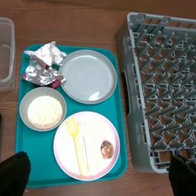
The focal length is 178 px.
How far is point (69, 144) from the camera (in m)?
0.494
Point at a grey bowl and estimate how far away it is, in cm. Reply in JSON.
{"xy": [42, 109], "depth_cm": 50.2}
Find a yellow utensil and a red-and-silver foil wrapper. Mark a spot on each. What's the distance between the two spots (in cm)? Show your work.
Yellow utensil: pixel (77, 148), depth ≈ 49.4 cm
Red-and-silver foil wrapper: pixel (40, 74), depth ≈ 50.7 cm
Gap in the image plane ≈ 23.3 cm
Depth gap = 50.7 - 49.4 = 1.3 cm
Distance = sqrt(gap in the image plane^2 + depth gap^2) = sqrt(23.3^2 + 1.3^2) = 23.3 cm
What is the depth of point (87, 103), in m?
0.530
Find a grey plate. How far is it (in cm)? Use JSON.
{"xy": [88, 77], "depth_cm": 57.4}
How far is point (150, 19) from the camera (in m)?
0.610
